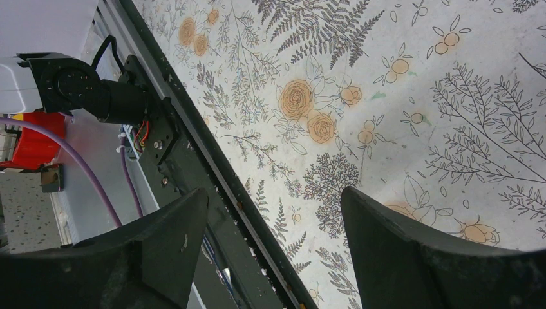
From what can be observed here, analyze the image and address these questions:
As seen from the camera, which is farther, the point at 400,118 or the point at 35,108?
the point at 35,108

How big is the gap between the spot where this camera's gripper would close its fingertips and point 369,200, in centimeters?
5.2

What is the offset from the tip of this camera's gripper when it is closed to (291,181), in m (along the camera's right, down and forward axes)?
(0.017, 0.005, 0.131)

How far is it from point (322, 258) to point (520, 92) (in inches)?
7.66

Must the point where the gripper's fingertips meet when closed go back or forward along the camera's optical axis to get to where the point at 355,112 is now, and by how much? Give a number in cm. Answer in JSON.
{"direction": "forward", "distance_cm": 9.0}

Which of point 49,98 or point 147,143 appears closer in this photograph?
point 49,98

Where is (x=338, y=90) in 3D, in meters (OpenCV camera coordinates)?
(0.056, -0.060, 0.249)

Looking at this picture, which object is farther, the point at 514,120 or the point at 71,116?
the point at 71,116

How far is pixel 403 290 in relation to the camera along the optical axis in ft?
0.253

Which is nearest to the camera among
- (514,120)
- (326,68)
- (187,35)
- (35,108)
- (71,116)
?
(514,120)

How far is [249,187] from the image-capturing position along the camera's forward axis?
1.036ft

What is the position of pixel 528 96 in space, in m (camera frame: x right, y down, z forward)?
(0.157, -0.038, 0.172)

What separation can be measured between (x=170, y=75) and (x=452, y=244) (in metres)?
0.423

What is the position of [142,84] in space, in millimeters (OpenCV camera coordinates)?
(-208, -114, 432)

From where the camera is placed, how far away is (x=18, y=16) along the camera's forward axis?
521 millimetres

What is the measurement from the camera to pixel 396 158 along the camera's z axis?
0.220 metres

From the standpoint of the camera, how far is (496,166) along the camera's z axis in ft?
0.594

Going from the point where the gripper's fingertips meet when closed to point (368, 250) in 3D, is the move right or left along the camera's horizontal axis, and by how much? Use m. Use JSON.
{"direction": "right", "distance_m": 0.036}

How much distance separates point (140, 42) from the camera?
46.8 centimetres

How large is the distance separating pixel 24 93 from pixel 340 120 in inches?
13.59

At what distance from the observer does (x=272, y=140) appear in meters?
0.294

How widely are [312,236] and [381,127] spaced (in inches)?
4.69

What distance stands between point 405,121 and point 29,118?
805 mm

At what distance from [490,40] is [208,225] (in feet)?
1.090

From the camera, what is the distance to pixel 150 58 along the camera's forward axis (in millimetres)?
447

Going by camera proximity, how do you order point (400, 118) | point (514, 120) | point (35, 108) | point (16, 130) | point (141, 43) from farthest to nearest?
1. point (16, 130)
2. point (141, 43)
3. point (35, 108)
4. point (400, 118)
5. point (514, 120)

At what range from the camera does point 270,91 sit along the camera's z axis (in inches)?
11.64
